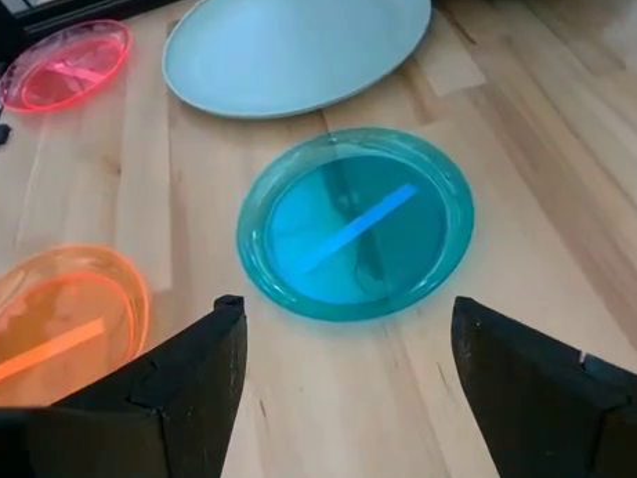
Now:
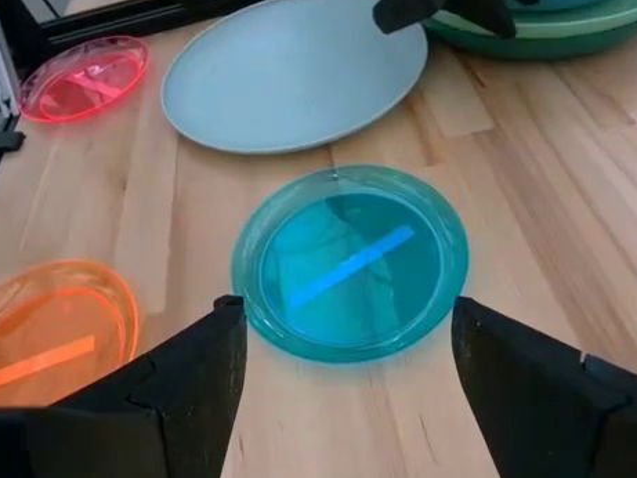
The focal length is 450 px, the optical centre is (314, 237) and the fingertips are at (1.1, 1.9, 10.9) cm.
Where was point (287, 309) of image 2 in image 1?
[297, 274]
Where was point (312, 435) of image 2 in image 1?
[332, 392]
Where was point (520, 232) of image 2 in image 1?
[521, 180]
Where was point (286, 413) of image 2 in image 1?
[304, 374]
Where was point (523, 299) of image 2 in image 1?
[529, 245]
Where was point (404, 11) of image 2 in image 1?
out of view
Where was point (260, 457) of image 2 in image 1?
[282, 418]
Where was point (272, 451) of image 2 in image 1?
[294, 410]
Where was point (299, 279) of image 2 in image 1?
[306, 244]
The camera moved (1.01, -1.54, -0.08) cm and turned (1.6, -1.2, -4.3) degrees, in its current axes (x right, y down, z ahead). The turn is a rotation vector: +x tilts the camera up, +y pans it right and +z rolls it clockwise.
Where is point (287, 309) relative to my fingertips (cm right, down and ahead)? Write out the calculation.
Same point in image 1: (297, 274)
Lens distortion: small
Without the rotation = (297, 274) rotated by (-1.6, 1.2, 4.3) degrees = (303, 286)
Shift in y = 286 - 309 = -23 px
Pixels from centre = 286 - 237 = 49 px
Depth = (focal length × move down - pixels from centre × move ahead) / shift = (450 × (-1.54) - 49 × (-0.08)) / (-23) = (-693 - (-3.92)) / (-23) = -689.08 / (-23) = 30.0 cm
Right of the camera = (x - centre x) × depth / focal length = (287 - 314) × 30.0 / 450 = -1.8 cm
Down from the camera = (y - centre y) × depth / focal length = (309 - 237) × 30.0 / 450 = 4.8 cm
From the fingertips = (right, down, depth) - fingertips = (-1.8, 4.8, 30.0) - (1.1, 1.9, 10.9) = (-2.9, 2.9, 19.1) cm
Between the fingers? no
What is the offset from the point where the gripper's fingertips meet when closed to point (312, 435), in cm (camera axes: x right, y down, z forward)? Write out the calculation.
Same point in image 1: (332, 392)
Lens distortion: small
Without the rotation = (332, 392) rotated by (-1.6, 1.2, 4.3) degrees = (329, 408)
Shift in y = 408 - 435 = -27 px
Pixels from centre = 408 - 237 = 171 px
Depth = (focal length × move down - pixels from centre × move ahead) / shift = (450 × (-1.54) - 171 × (-0.08)) / (-27) = (-693 - (-13.68)) / (-27) = -679.32 / (-27) = 25.2 cm
Right of the camera = (x - centre x) × depth / focal length = (312 - 314) × 25.2 / 450 = -0.1 cm
Down from the camera = (y - centre y) × depth / focal length = (435 - 237) × 25.2 / 450 = 11.1 cm
From the fingertips = (right, down, depth) - fingertips = (-0.1, 11.1, 25.2) - (1.1, 1.9, 10.9) = (-1.2, 9.2, 14.3) cm
Between the fingers? no
